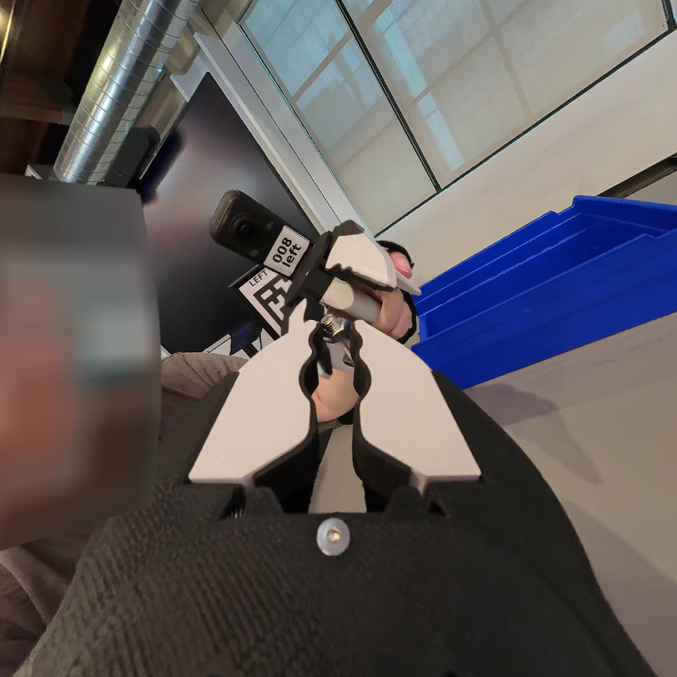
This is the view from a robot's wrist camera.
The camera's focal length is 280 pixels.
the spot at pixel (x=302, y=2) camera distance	2.20 meters
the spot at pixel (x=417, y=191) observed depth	2.62 meters
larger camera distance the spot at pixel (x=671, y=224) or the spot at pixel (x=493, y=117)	the spot at pixel (x=493, y=117)
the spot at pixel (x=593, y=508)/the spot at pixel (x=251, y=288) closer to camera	the spot at pixel (x=593, y=508)
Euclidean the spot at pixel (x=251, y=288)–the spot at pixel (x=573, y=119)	2.69 meters
